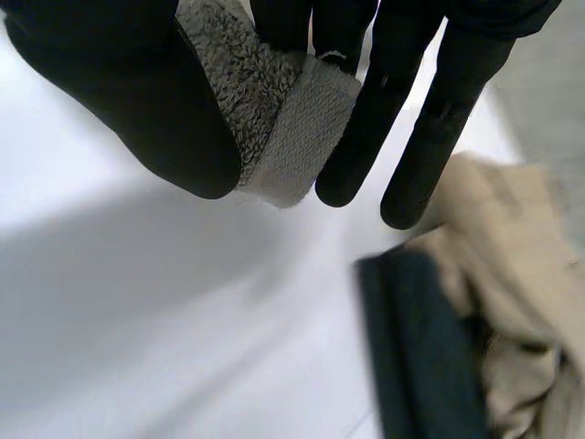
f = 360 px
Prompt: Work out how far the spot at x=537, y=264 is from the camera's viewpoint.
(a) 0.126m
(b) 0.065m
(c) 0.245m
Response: (c)

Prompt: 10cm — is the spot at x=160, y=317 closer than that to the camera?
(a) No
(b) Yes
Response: (a)

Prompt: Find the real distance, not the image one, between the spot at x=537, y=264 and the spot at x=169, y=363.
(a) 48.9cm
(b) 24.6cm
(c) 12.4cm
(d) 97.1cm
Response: (b)

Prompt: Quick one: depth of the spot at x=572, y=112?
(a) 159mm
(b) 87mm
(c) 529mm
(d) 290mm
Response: (c)

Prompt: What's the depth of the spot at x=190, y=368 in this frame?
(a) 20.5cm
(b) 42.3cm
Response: (a)

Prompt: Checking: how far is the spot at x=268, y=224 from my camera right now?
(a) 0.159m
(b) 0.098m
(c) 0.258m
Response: (c)

